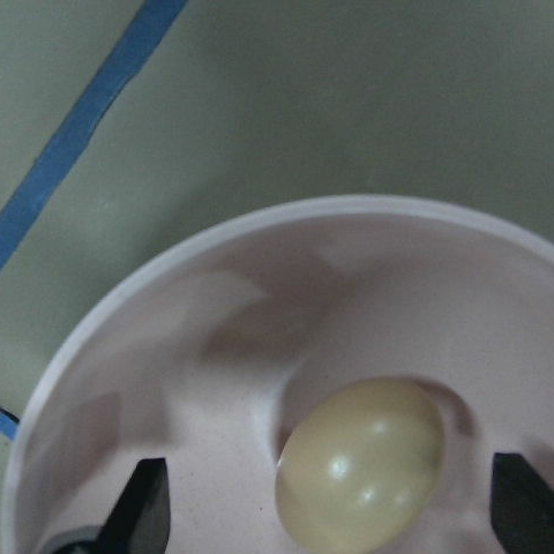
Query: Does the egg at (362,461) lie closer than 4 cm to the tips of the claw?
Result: Yep.
